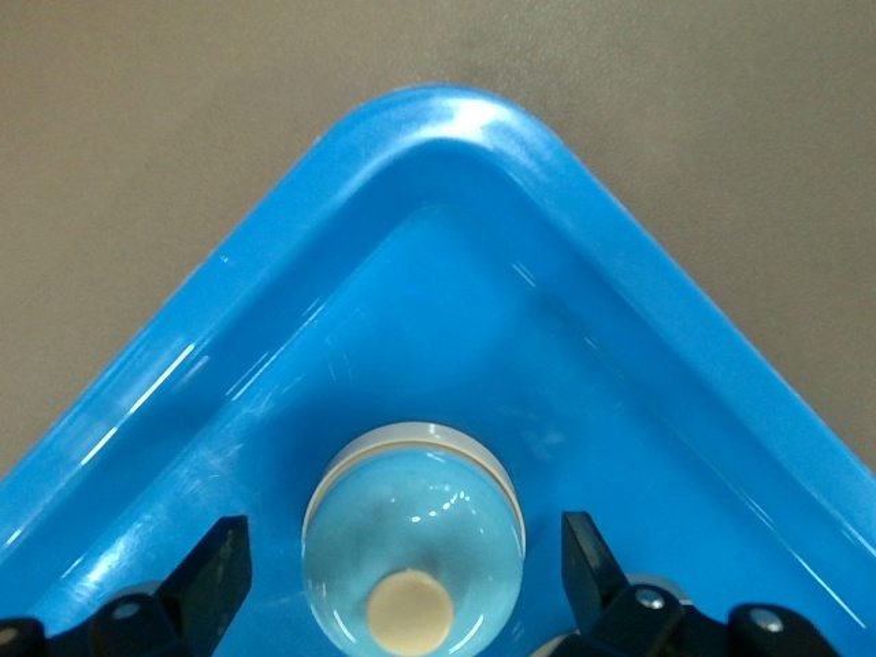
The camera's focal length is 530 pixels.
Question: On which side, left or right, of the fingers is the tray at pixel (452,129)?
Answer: right

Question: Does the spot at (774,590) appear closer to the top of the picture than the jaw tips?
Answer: no

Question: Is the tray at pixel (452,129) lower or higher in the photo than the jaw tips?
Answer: higher

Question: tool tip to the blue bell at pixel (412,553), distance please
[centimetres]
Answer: 4.6

